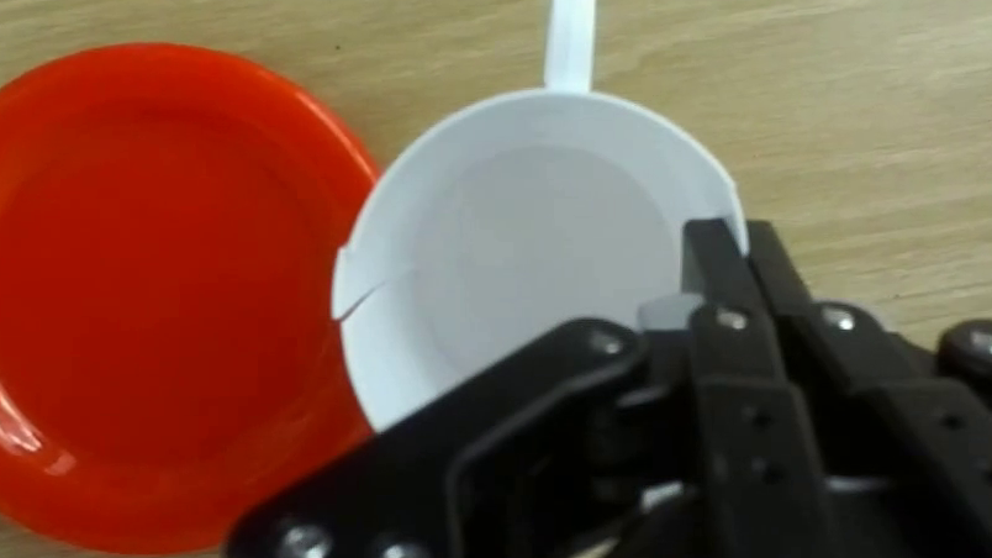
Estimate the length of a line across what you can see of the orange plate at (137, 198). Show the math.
Real span ≈ 13.6 cm
Edges: (124, 551), (134, 44)
Apparent span = √((134 − 124)² + (551 − 44)²) = 507 px
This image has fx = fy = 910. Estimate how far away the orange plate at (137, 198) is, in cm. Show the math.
Depth = focal length × real span / apparent span = 910 × 13.6 / 507 = 24.4 cm
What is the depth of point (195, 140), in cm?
24.9
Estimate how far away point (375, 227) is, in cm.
17.9
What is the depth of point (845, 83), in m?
0.271
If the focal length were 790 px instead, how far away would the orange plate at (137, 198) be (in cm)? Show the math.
Depth = focal length × real span / apparent span = 790 × 13.6 / 507 = 21.2 cm
